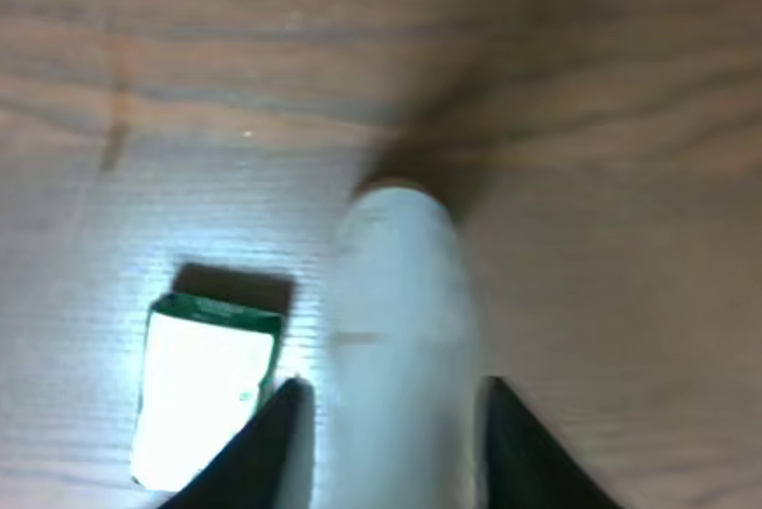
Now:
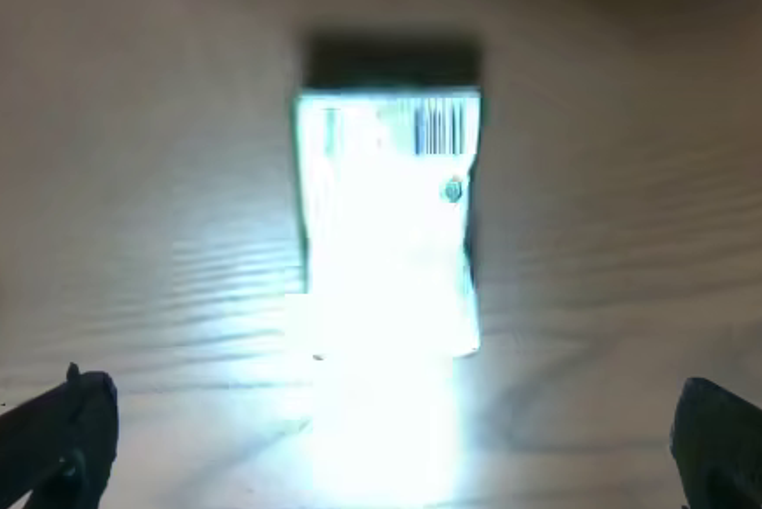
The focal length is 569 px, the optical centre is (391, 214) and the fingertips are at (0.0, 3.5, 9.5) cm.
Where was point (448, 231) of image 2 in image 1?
[238, 419]
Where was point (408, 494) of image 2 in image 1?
out of view
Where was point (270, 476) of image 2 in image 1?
out of view
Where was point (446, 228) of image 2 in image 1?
[237, 416]
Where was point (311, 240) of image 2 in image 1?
[143, 402]
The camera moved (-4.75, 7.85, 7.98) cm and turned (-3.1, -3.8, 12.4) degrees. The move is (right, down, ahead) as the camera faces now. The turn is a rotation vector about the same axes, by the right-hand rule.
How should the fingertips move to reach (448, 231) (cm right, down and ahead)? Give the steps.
Same point in image 1: (238, 419)
Lens distortion: small
Corrected for the turn = (238, 419) rotated by (3.1, 3.8, -12.4) degrees = (323, 406)
Shift in y = 406 - 231 = 175 px
Pixels from centre = 406 - 214 = 192 px
Depth = (focal length * move down - pixels from centre * move ahead) / shift = (569 * 7.85 - 192 * 7.98) / 175 = (4466.65 - 1532.16) / 175 = 2934.49 / 175 = 16.8 cm
Right of the camera = (x - centre x) * depth / focal length = (448 - 391) * 16.8 / 569 = 1.7 cm
Down from the camera = (y - centre y) * depth / focal length = (231 - 214) * 16.8 / 569 = 0.5 cm
Offset = (right, down, depth) - fingertips = (1.7, 0.5, 16.8) - (0.0, 3.5, 9.5) = (1.7, -3.0, 7.3) cm
Would the fingertips close on that exact spot? no
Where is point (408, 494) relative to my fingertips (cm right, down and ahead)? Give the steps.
Same point in image 1: out of view, so can't triangulate
Depth by eye ~ 23.9 cm
Right of the camera = (x - centre x) * depth / focal length = (408 - 391) * 23.9 / 569 = 0.7 cm
Down from the camera = (y - centre y) * depth / focal length = (494 - 214) * 23.9 / 569 = 11.8 cm
Offset = (right, down, depth) - fingertips = (0.7, 11.8, 23.9) - (0.0, 3.5, 9.5) = (0.7, 8.3, 14.4) cm
Would the fingertips close on that exact spot? no
